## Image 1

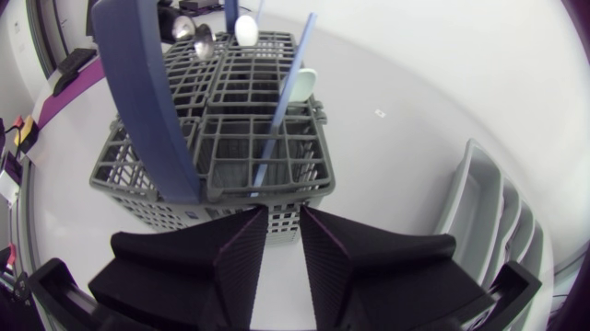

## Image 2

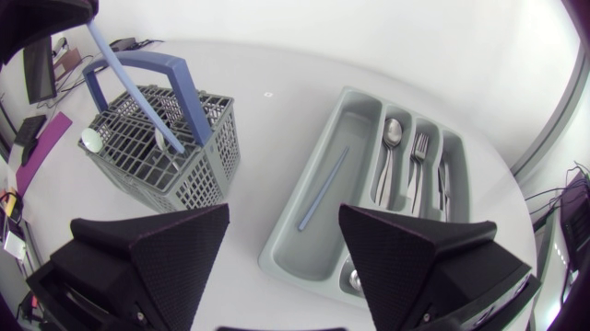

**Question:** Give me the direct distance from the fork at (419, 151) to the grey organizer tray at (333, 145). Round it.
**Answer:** Roughly 18 centimetres

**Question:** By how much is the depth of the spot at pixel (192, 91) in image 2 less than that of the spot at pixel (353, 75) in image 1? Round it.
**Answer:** 25 centimetres

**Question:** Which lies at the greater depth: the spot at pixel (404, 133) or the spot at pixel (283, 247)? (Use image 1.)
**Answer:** The spot at pixel (404, 133)

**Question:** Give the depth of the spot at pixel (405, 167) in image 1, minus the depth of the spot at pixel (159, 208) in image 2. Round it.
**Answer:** 4 centimetres

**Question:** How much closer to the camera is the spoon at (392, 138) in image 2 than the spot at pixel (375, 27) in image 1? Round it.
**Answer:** 11 centimetres

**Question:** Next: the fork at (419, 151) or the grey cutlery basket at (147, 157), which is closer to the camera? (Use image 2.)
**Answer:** The grey cutlery basket

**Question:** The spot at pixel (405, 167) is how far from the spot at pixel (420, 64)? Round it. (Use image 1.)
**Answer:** Roughly 37 centimetres

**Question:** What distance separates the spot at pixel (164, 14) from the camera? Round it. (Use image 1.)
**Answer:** Roughly 17 centimetres

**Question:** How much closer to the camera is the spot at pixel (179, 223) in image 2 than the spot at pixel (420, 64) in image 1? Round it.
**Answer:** 38 centimetres

